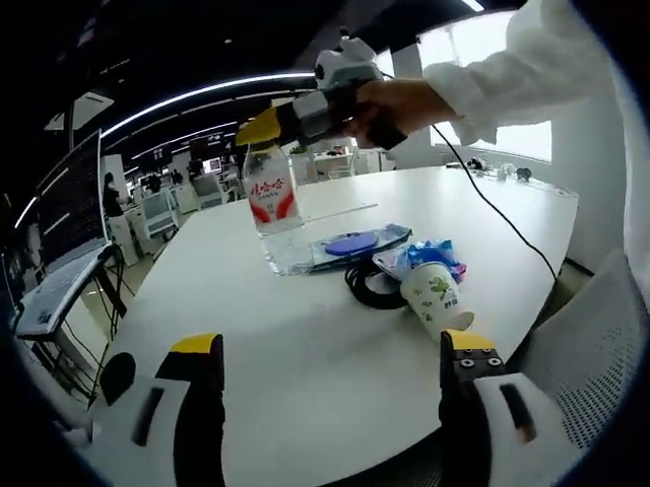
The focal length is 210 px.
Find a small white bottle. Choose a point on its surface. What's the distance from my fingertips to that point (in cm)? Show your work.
Where the fingertips would meet: pixel (327, 323), depth ≈ 12.4 cm
Small white bottle: pixel (269, 183), depth ≈ 20.7 cm
Forward = object depth - fingertip depth = 20.7 - 12.4 = 8.3 cm
Right of the fingertips ≈ -6.1 cm
Down from the fingertips ≈ -11.0 cm
Distance = √(forward² + right² + down²) = √(8.3² + (-6.1)² + (-11.0)²) = 15.1 cm
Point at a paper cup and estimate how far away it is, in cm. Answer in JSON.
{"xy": [430, 288], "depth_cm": 21.5}
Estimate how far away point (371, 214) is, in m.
0.611
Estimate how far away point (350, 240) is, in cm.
43.5
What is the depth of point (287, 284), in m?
0.351
